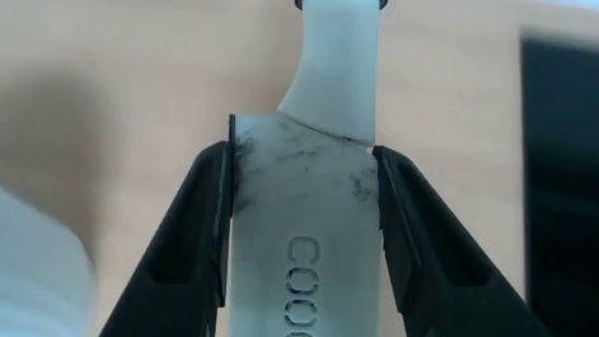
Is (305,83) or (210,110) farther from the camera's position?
(210,110)

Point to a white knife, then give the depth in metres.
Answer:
(307, 228), 0.127 metres

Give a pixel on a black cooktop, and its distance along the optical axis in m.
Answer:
[580,157], 0.428 m

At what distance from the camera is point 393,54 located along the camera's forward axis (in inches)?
19.38

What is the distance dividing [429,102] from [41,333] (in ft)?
1.34

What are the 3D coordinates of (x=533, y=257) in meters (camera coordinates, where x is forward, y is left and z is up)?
(0.381, -0.208, -0.079)

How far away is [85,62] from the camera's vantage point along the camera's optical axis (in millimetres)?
470

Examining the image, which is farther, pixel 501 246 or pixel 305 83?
pixel 501 246

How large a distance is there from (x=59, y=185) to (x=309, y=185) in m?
0.36

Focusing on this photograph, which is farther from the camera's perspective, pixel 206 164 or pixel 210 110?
pixel 210 110

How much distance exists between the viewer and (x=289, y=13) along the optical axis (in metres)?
0.51

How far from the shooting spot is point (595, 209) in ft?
1.32

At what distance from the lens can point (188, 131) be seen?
425mm

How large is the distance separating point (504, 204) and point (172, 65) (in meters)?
0.38

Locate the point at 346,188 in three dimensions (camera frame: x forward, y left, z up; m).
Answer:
(0.130, -0.014, -0.006)

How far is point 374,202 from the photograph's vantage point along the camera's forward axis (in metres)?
0.13

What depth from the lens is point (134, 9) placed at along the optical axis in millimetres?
513

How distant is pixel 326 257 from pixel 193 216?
4.3 centimetres

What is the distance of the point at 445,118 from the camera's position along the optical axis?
0.45 m
